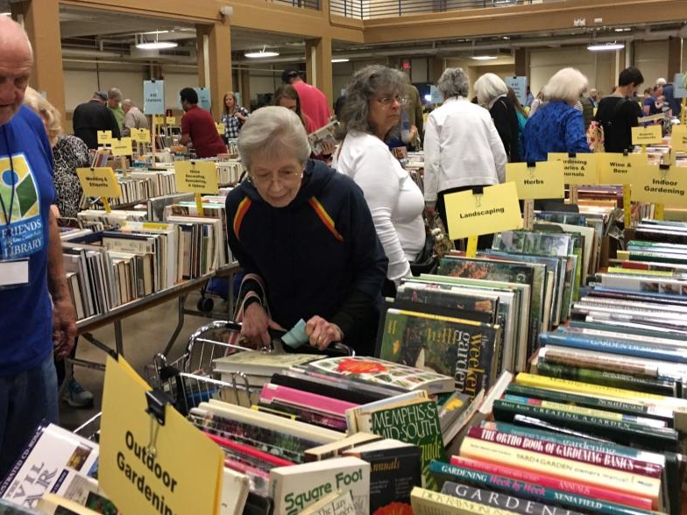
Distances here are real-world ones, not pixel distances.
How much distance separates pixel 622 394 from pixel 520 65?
18356 mm

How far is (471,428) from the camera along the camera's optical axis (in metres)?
1.31

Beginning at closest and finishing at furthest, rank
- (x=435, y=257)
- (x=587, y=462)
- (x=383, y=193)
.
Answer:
(x=587, y=462) < (x=383, y=193) < (x=435, y=257)

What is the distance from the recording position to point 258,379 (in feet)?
5.44

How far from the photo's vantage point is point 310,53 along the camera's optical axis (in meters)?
14.9

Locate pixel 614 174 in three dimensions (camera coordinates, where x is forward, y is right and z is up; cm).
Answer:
(382, 145, 44)

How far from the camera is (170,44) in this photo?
15660 millimetres

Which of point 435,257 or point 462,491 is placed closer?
point 462,491

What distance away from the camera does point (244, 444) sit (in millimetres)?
1197

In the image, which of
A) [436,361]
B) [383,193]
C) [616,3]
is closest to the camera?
[436,361]

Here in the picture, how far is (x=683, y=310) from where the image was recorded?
2000 mm

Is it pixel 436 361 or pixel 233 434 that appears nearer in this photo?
pixel 233 434

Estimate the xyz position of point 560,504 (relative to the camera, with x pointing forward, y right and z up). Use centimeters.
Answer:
(107, 32, -37)

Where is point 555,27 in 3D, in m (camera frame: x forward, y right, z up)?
(14.27, 4.23, 4.58)

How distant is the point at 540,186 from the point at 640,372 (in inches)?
68.0

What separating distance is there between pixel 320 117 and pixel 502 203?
17.6ft

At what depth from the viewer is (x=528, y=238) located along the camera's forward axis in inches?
99.7

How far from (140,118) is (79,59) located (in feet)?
23.4

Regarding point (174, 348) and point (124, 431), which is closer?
point (124, 431)

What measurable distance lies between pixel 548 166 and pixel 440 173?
1275 mm

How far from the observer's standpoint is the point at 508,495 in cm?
109

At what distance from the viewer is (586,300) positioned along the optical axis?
82.5 inches

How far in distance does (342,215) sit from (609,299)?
0.83 m
